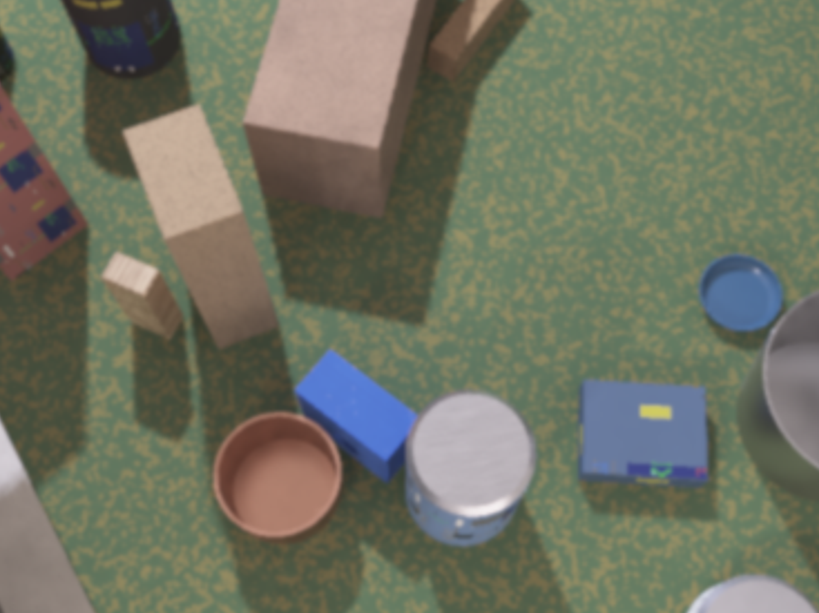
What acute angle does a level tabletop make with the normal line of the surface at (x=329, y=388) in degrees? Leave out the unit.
90
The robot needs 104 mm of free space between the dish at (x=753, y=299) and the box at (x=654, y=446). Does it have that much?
Nope
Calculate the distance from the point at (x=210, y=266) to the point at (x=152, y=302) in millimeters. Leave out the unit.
79
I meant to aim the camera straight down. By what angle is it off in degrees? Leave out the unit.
23
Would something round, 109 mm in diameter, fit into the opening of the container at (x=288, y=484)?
Nope
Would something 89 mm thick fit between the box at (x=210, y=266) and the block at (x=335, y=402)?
Nope
